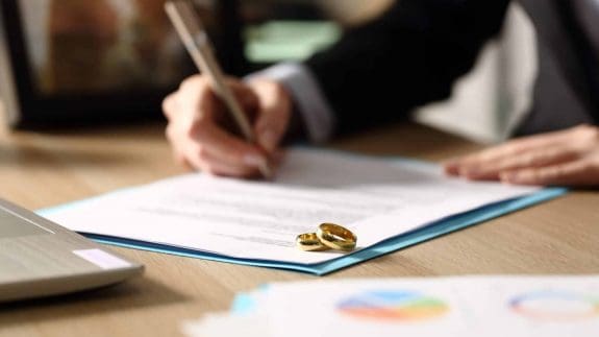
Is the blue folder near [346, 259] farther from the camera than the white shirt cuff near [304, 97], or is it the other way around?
The white shirt cuff
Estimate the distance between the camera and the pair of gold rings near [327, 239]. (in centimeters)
Around 78.1 cm
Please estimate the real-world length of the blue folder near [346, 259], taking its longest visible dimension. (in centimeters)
Around 31.2 cm
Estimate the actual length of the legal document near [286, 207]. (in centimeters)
Around 31.1 cm
